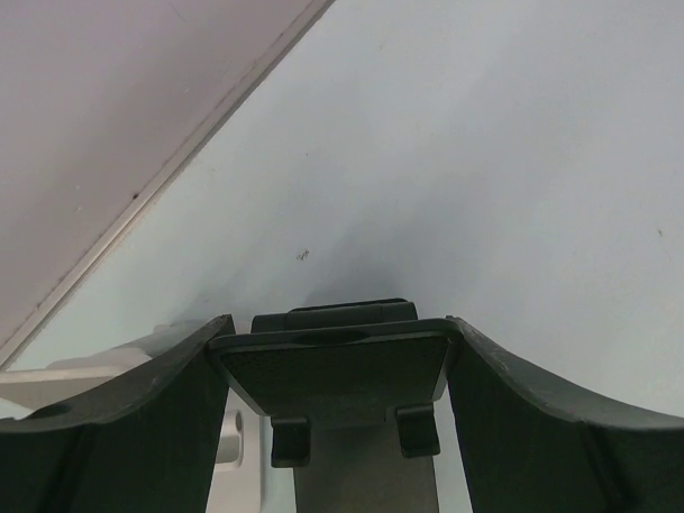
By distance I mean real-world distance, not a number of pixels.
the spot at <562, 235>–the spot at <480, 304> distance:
61 millimeters
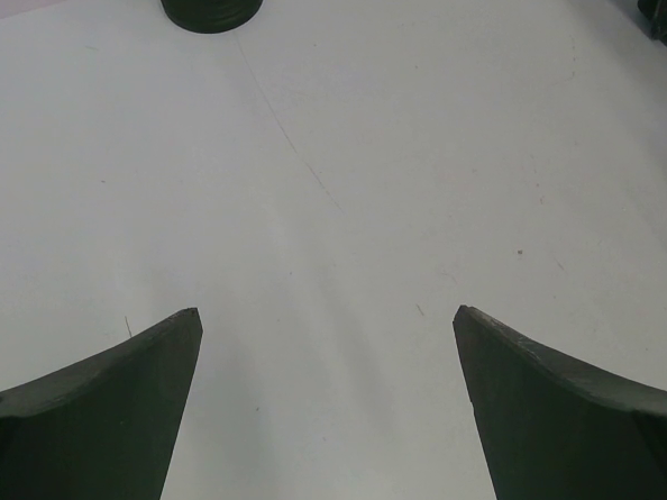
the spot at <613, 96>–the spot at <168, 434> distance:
501 millimeters
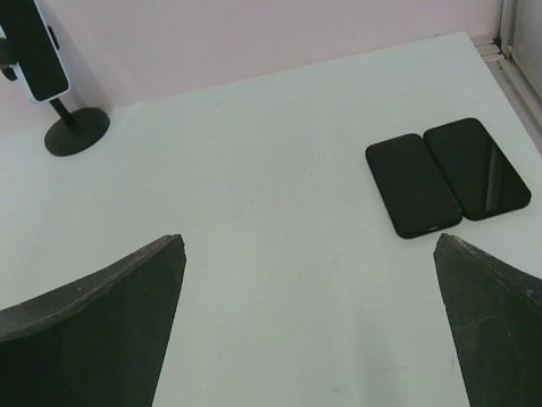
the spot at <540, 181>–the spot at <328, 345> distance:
294 millimeters
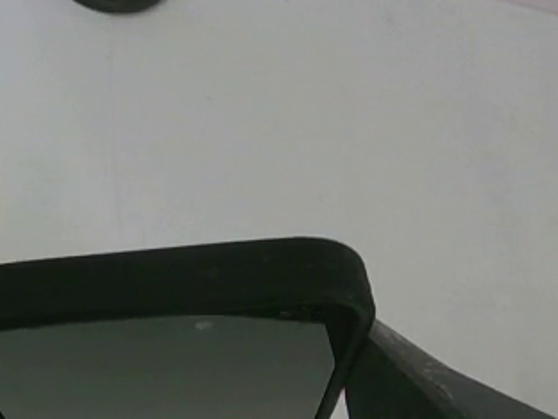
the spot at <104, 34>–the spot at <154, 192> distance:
122 millimeters
